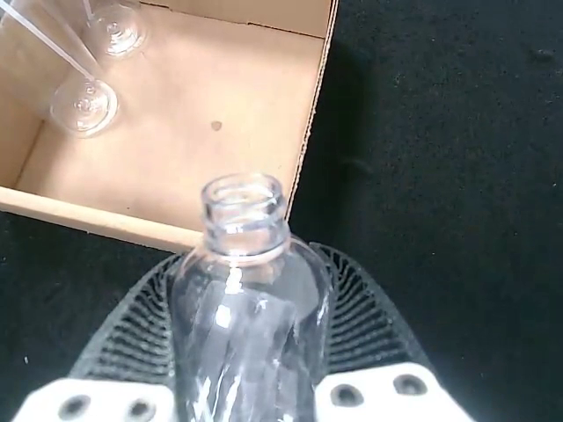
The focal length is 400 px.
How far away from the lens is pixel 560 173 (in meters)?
0.215

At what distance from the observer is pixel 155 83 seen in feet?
0.771

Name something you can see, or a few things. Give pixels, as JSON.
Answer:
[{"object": "colourless transparent bottle", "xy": [245, 326]}]

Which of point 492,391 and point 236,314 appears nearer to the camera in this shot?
point 236,314

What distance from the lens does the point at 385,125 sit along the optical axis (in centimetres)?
22.5

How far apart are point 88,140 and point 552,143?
257 millimetres

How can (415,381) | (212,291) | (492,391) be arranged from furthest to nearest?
(492,391), (212,291), (415,381)

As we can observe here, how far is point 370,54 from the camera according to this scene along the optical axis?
238 mm

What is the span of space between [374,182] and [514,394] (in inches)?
4.74

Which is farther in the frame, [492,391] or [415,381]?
[492,391]

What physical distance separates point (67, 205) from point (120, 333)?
9.0 centimetres

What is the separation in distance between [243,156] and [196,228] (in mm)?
47

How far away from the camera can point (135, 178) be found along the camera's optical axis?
0.219m

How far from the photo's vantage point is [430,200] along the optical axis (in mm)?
213

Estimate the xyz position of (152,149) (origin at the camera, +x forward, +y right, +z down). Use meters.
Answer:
(0.223, -0.069, -0.032)

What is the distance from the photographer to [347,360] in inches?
3.52

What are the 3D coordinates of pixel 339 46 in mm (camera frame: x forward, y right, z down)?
(240, 38, -96)

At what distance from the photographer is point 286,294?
0.104 metres
